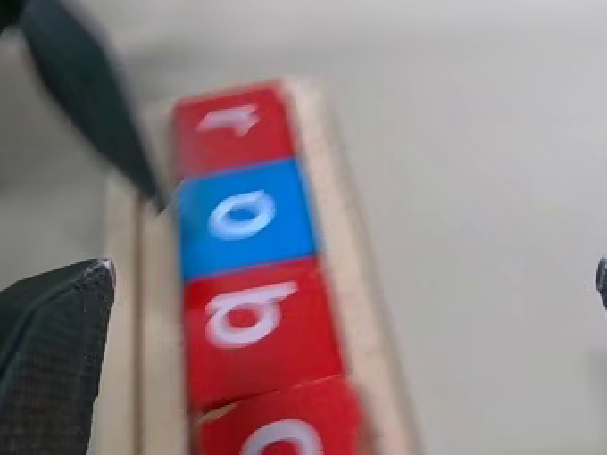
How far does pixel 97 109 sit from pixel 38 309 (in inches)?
3.15

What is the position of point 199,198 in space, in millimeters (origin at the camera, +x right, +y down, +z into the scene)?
(-25, -7, 171)

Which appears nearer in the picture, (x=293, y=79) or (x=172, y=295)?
(x=172, y=295)

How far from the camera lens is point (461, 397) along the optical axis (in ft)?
0.467

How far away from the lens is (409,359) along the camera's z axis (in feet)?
0.489

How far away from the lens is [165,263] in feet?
0.549

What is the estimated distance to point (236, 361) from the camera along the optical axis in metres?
0.141

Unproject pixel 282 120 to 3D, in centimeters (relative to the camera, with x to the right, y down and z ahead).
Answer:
(-0.5, -2.8, 18.7)

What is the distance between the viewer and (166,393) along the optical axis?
0.477ft

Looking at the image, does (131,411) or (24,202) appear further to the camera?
(24,202)

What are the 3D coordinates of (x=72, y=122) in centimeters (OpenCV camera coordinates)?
(-5.2, -2.4, 15.8)

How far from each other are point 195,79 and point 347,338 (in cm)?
10.5

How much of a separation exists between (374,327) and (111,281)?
0.065m

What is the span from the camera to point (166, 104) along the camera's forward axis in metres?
0.209

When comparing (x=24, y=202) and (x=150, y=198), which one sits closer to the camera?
(x=150, y=198)

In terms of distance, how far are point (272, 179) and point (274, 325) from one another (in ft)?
0.138

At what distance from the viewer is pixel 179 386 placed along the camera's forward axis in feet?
0.480

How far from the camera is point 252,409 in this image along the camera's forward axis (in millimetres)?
133

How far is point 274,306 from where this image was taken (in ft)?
0.488

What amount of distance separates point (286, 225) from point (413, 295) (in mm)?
33

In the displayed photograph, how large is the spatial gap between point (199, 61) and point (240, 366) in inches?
4.58
